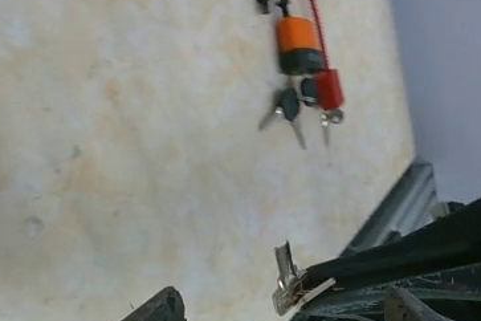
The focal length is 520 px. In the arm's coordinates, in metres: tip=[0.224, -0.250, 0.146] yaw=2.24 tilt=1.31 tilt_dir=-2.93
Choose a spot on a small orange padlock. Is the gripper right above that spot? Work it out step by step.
Small orange padlock: pixel (300, 55)
Going straight down, the gripper lands at: (20, 311)
Gap right in the picture ~ 0.200 m
Gap up in the picture ~ 0.206 m
Picture right, in the arm's axes = (cos(yaw), sin(yaw)) = (cos(2.24), sin(2.24)) = (-0.620, 0.784)
Picture up, in the arm's axes = (-sin(yaw), cos(yaw)) = (-0.784, -0.620)
Move = gap right * picture right + gap up * picture up = 0.200 * (-0.620, 0.784) + 0.206 * (-0.784, -0.620) = (-0.286, 0.029) m
Goal = tip + move = (0.224, -0.250) + (-0.286, 0.029) = (-0.062, -0.221) m
Distance to move = sqrt((-0.286)**2 + 0.029**2) = 0.287 m
Lined up (within 0.02 m)? 0.287 >= 0.02, so no
